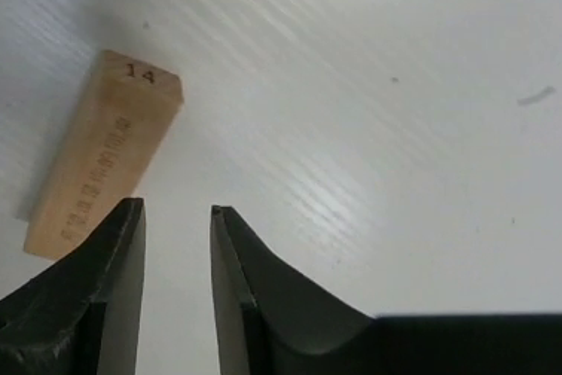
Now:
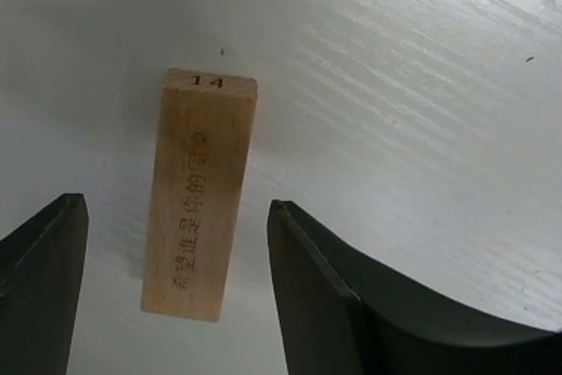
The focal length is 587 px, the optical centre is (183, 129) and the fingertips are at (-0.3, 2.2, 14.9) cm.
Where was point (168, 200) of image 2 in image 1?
[77, 166]
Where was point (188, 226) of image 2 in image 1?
[88, 192]
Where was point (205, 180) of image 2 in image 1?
[116, 158]
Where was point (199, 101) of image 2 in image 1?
[132, 94]
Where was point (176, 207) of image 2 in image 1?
[82, 174]
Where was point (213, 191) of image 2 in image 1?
[121, 168]
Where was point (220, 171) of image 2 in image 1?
[132, 155]
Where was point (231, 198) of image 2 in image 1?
[134, 178]
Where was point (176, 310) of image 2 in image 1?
[58, 255]
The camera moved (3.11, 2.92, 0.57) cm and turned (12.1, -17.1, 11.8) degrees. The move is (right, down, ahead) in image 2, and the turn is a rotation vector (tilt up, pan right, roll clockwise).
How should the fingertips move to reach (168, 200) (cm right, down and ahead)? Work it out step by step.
Same point in image 1: (77, 166)
Lens distortion: small
Without the rotation = (77, 166) rotated by (-12.1, 17.1, -11.8) degrees = (276, 297)
Parallax in x = 276 - 168 = 108 px
Pixels from centre = 276 - 183 = 93 px
Depth = (focal length * move right - pixels from centre * move ahead) / parallax = (587 * 3.11 - 93 * 0.57) / 108 = (1825.57 - 53.01) / 108 = 1772.56 / 108 = 16.4 cm
Right of the camera = (x - centre x) * depth / focal length = (168 - 183) * 16.4 / 587 = -0.4 cm
Down from the camera = (y - centre y) * depth / focal length = (200 - 129) * 16.4 / 587 = 2.0 cm
Offset = (right, down, depth) - fingertips = (-0.4, 2.0, 16.4) - (-0.3, 2.2, 14.9) = (-0.1, -0.2, 1.5) cm
If I closed now, would that point be between the fingertips? maybe
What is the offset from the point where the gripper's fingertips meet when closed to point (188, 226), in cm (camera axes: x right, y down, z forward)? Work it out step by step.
Same point in image 1: (88, 192)
Lens distortion: small
Without the rotation = (88, 192) rotated by (-12.1, 17.1, -11.8) degrees = (293, 323)
Parallax in x = 293 - 188 = 105 px
Pixels from centre = 293 - 183 = 110 px
Depth = (focal length * move right - pixels from centre * move ahead) / parallax = (587 * 3.11 - 110 * 0.57) / 105 = (1825.57 - 62.7) / 105 = 1762.87 / 105 = 16.8 cm
Right of the camera = (x - centre x) * depth / focal length = (188 - 183) * 16.8 / 587 = 0.1 cm
Down from the camera = (y - centre y) * depth / focal length = (226 - 129) * 16.8 / 587 = 2.8 cm
Offset = (right, down, depth) - fingertips = (0.1, 2.8, 16.8) - (-0.3, 2.2, 14.9) = (0.4, 0.6, 1.9) cm
If I closed now, would that point be between the fingertips? no
